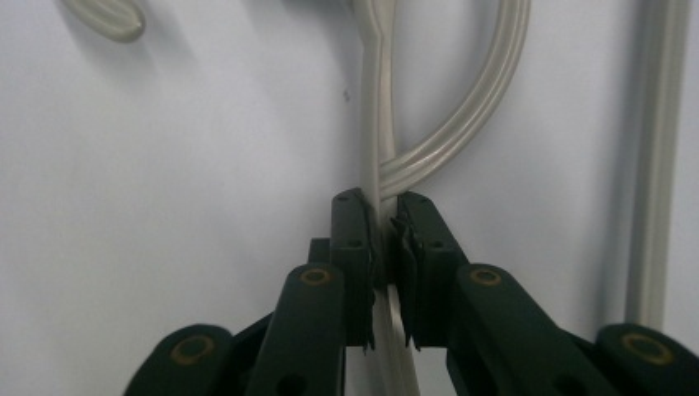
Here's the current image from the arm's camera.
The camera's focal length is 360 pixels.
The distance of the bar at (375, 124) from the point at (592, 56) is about 9.8 cm.
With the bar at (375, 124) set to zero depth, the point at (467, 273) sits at -3.1 cm.
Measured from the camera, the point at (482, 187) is 12.4 cm away.
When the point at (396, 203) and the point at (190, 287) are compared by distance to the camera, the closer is the point at (396, 203).
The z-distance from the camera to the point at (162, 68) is 12.6 cm.
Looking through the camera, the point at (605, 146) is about 14.0 cm away.
